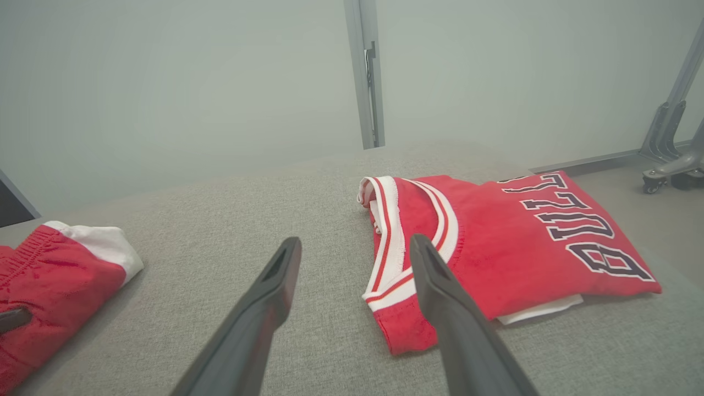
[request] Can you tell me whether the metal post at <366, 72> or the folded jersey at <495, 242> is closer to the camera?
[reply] the folded jersey
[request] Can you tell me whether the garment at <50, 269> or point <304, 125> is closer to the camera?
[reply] the garment at <50, 269>
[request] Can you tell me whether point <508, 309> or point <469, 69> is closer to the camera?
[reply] point <508, 309>
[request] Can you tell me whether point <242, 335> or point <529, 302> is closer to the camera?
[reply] point <242, 335>
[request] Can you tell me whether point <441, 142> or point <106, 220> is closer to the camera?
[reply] point <106, 220>
